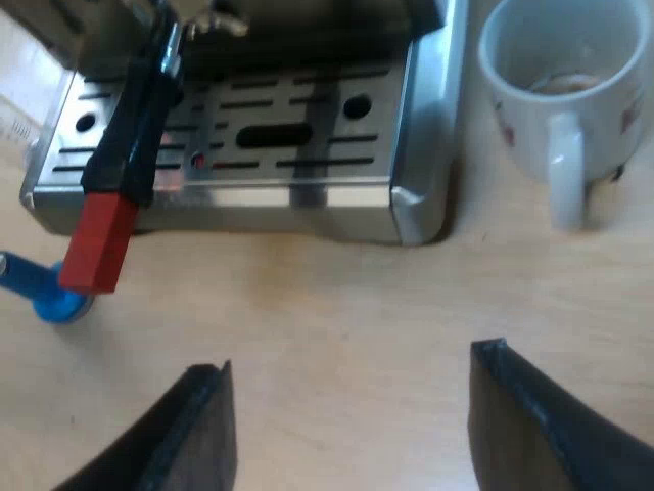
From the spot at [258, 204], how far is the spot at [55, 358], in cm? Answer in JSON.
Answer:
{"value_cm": 21.3}
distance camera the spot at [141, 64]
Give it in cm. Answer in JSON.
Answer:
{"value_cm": 32.0}
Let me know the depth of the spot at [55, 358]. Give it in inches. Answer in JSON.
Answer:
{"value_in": 18.9}
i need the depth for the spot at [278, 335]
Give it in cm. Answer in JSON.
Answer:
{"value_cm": 42.1}
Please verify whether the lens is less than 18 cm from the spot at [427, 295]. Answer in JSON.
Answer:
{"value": false}
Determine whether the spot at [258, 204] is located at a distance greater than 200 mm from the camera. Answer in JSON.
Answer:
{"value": true}
